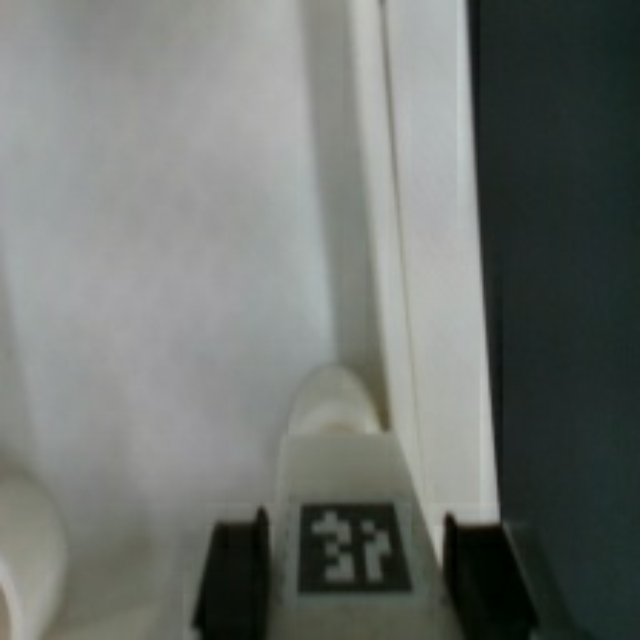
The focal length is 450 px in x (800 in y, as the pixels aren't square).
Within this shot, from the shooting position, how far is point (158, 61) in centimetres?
14.7

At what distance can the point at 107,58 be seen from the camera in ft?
0.484

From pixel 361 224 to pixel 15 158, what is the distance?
0.116 meters

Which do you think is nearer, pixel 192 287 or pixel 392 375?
pixel 392 375

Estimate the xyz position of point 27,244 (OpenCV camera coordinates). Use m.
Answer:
(-0.101, -0.013, 0.153)

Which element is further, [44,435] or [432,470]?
[44,435]

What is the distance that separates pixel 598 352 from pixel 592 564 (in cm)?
4.4

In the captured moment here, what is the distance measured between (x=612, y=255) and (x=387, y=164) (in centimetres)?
8.6

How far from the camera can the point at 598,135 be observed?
150 millimetres

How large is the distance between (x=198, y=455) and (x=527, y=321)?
0.118m

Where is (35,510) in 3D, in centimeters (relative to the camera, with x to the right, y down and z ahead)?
(-10.4, 3.9, 16.3)

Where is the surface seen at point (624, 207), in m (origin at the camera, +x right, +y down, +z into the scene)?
(0.101, -0.020, 0.152)

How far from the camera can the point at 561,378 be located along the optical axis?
0.158 meters

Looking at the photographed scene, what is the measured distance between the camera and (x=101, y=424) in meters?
0.160

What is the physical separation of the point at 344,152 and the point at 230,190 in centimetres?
3.9

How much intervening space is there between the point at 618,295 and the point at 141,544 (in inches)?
6.87

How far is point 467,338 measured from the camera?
5.06 inches

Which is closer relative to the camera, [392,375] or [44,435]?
[392,375]

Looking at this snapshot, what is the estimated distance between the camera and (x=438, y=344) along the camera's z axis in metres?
0.129

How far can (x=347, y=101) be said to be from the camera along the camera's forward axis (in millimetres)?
148

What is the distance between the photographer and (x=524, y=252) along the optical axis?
154 mm
